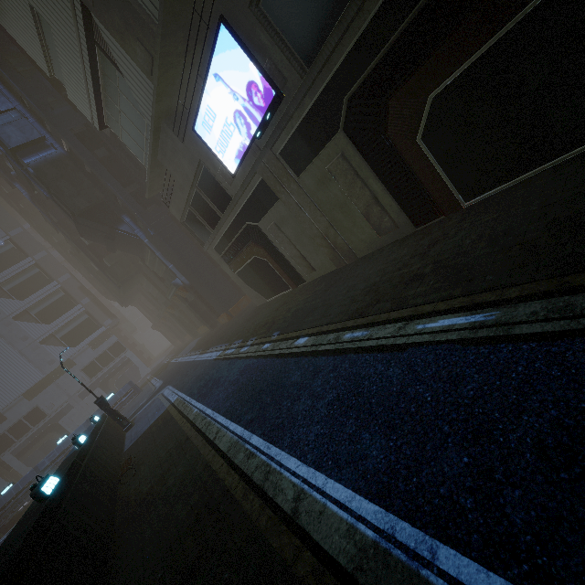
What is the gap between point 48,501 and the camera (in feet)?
24.4

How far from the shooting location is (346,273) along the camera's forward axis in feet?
41.4

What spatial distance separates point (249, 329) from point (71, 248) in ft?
149

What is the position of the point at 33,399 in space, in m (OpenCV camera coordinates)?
(-44.96, 18.63, 50.75)

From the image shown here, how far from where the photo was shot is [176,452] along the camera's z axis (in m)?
9.91

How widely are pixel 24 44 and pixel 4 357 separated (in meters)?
51.8

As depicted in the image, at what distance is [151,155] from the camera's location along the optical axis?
17828 millimetres

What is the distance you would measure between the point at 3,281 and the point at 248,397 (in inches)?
2606

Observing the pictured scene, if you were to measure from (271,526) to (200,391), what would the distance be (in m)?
11.1

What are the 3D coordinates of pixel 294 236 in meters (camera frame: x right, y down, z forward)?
(0.12, -2.91, 15.16)

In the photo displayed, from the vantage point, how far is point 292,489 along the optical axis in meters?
4.67

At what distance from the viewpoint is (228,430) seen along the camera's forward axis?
8.26m

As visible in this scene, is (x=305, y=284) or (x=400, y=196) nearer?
(x=400, y=196)

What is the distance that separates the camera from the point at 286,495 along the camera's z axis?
15.3ft

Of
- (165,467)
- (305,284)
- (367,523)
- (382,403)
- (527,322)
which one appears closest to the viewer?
(367,523)

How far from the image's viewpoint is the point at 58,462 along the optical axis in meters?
31.7

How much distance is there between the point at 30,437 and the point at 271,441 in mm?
65375

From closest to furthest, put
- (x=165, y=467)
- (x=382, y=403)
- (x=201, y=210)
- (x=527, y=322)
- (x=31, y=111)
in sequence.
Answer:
(x=527, y=322)
(x=382, y=403)
(x=165, y=467)
(x=201, y=210)
(x=31, y=111)

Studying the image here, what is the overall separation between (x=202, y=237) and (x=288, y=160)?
12436 mm

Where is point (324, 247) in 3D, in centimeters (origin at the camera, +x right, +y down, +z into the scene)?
(157, -218, 1412)

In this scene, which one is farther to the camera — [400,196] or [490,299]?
[400,196]

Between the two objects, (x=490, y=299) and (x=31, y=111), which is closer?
(x=490, y=299)

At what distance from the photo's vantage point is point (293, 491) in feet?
15.2
